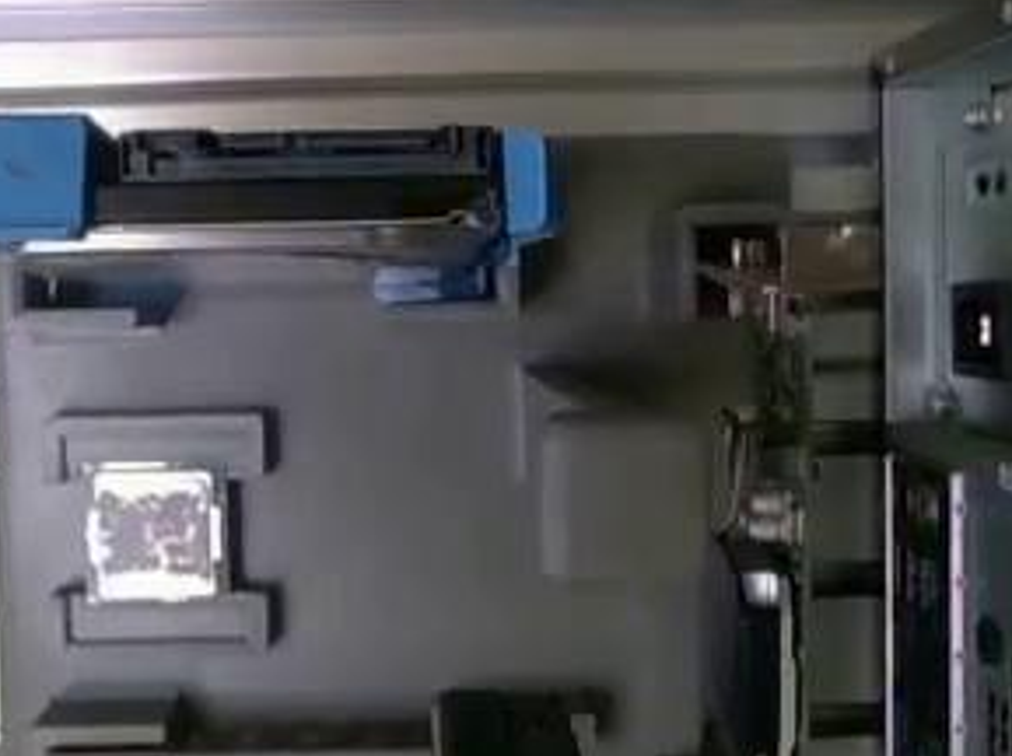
1. What gripper opening do I need for the square silver processor chip, in cm?
About 3.5cm
2. How much distance separates the camera from the square silver processor chip, in cm?
About 35.7cm
